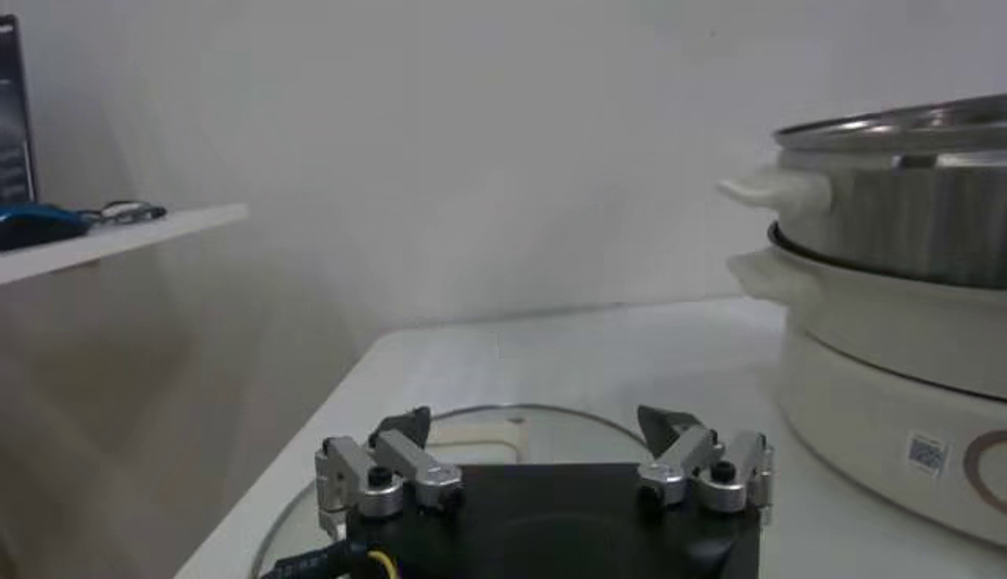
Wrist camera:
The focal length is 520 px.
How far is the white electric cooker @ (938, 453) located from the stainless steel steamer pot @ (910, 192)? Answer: Approximately 0.14 metres
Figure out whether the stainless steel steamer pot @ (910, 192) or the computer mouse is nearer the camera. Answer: The stainless steel steamer pot
